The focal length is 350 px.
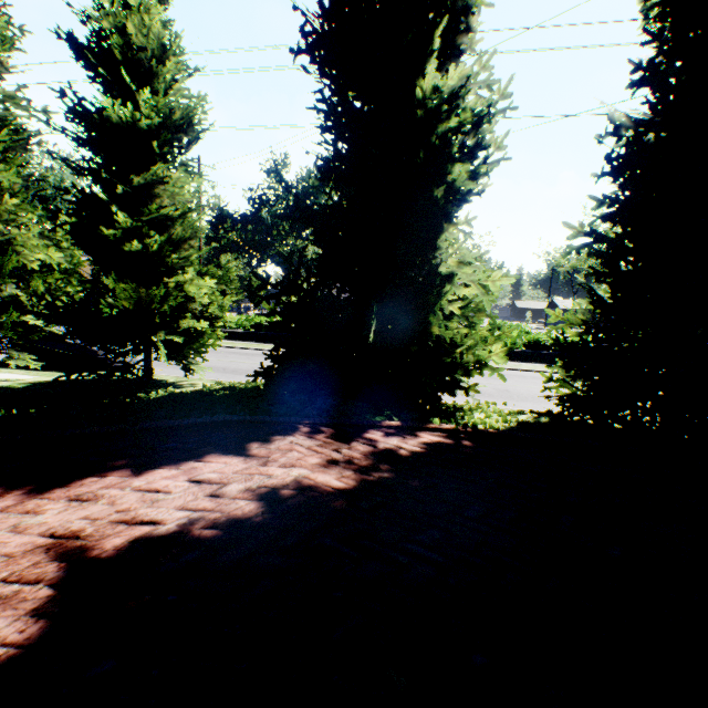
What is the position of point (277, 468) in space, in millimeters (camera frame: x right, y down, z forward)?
(-747, 1112, 3438)

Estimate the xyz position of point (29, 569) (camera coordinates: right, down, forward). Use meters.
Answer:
(-1.88, 1.25, 2.05)

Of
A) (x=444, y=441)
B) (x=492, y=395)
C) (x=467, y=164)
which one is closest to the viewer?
(x=444, y=441)

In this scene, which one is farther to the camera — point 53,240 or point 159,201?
point 53,240

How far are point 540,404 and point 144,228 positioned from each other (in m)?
13.3

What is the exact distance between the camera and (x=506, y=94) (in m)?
6.10

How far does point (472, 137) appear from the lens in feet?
20.4

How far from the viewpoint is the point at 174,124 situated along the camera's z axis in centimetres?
758

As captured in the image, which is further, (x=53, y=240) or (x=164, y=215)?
(x=53, y=240)

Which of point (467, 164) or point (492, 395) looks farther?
point (492, 395)

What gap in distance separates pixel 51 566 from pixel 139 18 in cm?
922

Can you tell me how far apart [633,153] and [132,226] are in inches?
389

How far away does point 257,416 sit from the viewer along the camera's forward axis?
4.79 m

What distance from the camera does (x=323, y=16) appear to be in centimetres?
603

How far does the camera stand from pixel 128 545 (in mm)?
2285

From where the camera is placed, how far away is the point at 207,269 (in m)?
8.47

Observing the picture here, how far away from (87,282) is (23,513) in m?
7.72

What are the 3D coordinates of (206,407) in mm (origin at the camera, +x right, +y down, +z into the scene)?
(-2122, 771, 5086)

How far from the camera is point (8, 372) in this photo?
1328 cm

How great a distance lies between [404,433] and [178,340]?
17.6 ft

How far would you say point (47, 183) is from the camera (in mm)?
59906

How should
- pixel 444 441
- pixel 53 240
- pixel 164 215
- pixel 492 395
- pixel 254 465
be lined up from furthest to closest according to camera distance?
pixel 492 395 → pixel 53 240 → pixel 164 215 → pixel 444 441 → pixel 254 465

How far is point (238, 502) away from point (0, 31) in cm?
1324
